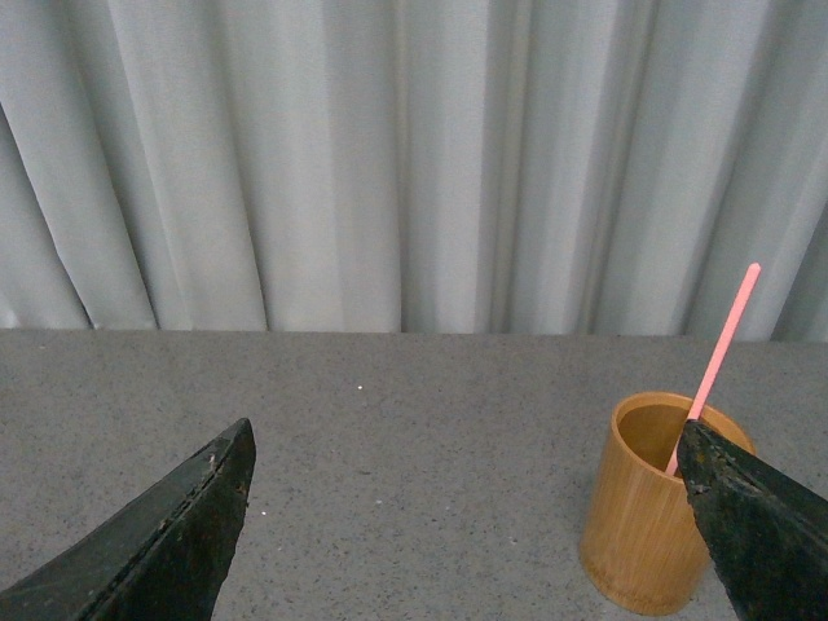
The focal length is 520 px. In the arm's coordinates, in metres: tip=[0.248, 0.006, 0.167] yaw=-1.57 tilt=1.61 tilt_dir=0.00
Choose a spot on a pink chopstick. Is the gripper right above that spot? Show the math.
Pink chopstick: at (721, 344)
Going straight down, the gripper lands: below the image
Offset right in the image ≈ 0.183 m
Offset up in the image ≈ 0.201 m
Image right, in the arm's axes = (cos(yaw), sin(yaw)) = (cos(-1.57), sin(-1.57)) = (0.001, -1.000)
Image up, in the arm's axes = (-sin(yaw), cos(yaw)) = (1.000, 0.001)
Move = offset right · image right + offset up · image up = 0.183 · (0.001, -1.000) + 0.201 · (1.000, 0.001) = (0.201, -0.183) m
New position = tip + move = (0.248, 0.006) + (0.201, -0.183) = (0.449, -0.177) m
Distance to move = √(0.201² + (-0.183)²) = 0.272 m
Lined up (within 0.02 m)? 0.272 ≥ 0.02, so no
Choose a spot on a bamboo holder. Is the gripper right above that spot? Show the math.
Bamboo holder: at (653, 506)
Going straight down, the gripper lands: below the image
Offset right in the image ≈ 0.126 m
Offset up in the image ≈ 0.135 m
Image right, in the arm's axes = (cos(yaw), sin(yaw)) = (cos(-1.57), sin(-1.57)) = (0.001, -1.000)
Image up, in the arm's axes = (-sin(yaw), cos(yaw)) = (1.000, 0.001)
Move = offset right · image right + offset up · image up = 0.126 · (0.001, -1.000) + 0.135 · (1.000, 0.001) = (0.135, -0.126) m
New position = tip + move = (0.248, 0.006) + (0.135, -0.126) = (0.383, -0.120) m
Distance to move = √(0.135² + (-0.126)²) = 0.185 m
Lined up (within 0.02 m)? 0.185 ≥ 0.02, so no
